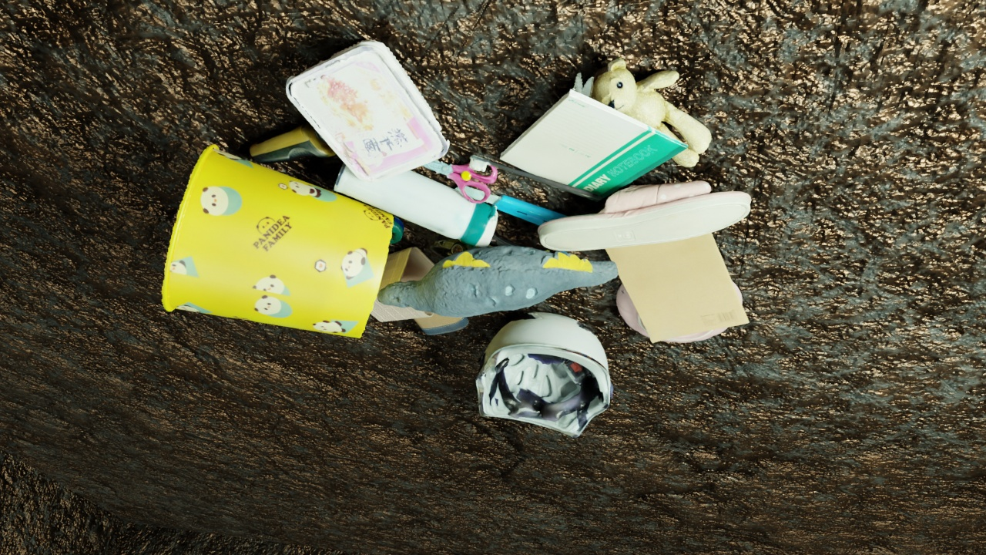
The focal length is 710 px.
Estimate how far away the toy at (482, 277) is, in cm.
99.0
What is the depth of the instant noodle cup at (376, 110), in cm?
85.0
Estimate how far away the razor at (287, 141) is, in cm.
93.8
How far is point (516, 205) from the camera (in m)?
0.987
